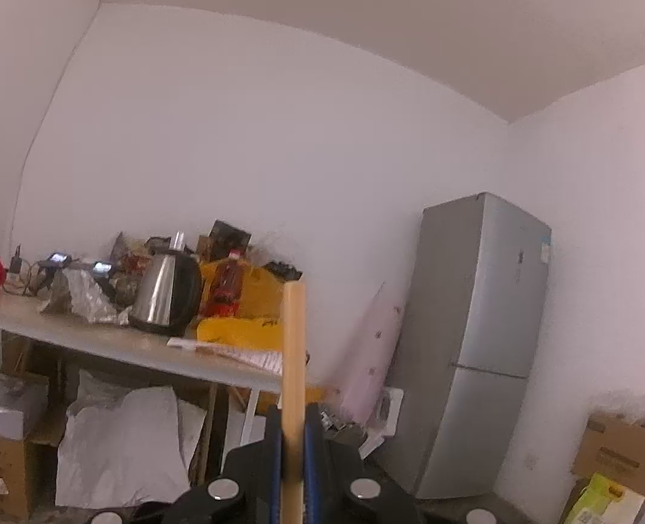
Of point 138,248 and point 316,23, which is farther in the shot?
point 316,23

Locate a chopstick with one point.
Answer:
(293, 380)

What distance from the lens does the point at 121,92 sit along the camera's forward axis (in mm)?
1906

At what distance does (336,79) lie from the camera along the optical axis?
2.30 meters

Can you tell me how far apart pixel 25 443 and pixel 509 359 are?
7.049 feet

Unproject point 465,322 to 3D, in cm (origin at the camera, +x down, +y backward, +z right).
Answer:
(26.7, -168.9, 69.4)

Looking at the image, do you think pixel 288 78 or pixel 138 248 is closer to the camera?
pixel 138 248

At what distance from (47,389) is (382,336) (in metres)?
1.72

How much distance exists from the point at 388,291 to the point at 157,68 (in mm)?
2022

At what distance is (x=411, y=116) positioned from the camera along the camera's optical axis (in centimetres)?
241.2

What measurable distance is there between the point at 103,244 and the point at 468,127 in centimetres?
257.4

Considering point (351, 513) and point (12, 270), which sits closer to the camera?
point (351, 513)

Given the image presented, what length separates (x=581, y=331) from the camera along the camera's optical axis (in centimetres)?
163.8

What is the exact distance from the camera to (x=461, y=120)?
99.85 inches

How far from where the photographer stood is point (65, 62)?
178.1 cm

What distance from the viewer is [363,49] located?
240.4 cm

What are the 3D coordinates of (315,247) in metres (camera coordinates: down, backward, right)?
(-0.081, -2.126, -0.039)

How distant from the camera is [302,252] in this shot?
2.10m
